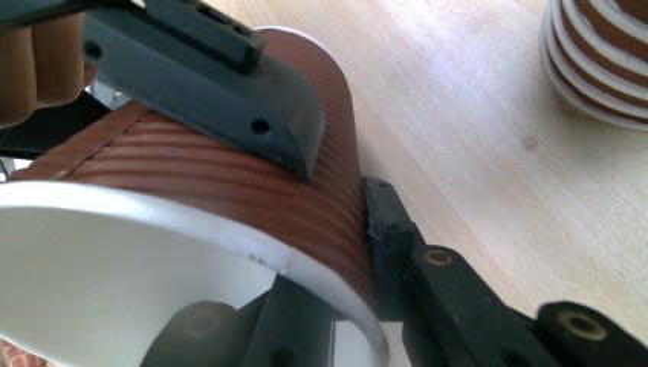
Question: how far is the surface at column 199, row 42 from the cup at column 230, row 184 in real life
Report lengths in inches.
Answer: 1.2 inches

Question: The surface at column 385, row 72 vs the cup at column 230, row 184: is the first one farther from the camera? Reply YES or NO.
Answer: YES

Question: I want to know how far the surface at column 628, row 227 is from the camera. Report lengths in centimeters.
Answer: 12.7 centimeters

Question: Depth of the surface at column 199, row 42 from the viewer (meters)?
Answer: 0.065 meters

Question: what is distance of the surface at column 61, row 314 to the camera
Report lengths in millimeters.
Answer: 97 millimeters

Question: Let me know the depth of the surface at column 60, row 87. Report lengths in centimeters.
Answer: 10.8 centimeters

